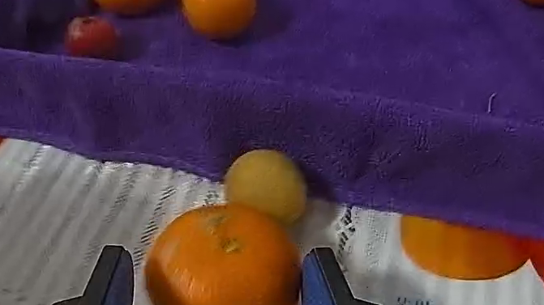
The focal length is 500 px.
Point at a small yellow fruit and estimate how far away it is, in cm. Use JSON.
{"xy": [265, 186], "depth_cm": 14.4}
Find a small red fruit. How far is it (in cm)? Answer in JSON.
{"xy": [92, 35], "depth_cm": 20.8}
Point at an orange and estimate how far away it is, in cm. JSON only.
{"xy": [223, 289], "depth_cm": 11.3}
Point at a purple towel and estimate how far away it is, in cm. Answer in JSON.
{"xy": [368, 4], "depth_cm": 22.0}
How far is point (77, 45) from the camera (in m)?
0.21
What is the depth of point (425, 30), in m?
0.20
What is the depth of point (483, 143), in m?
0.12
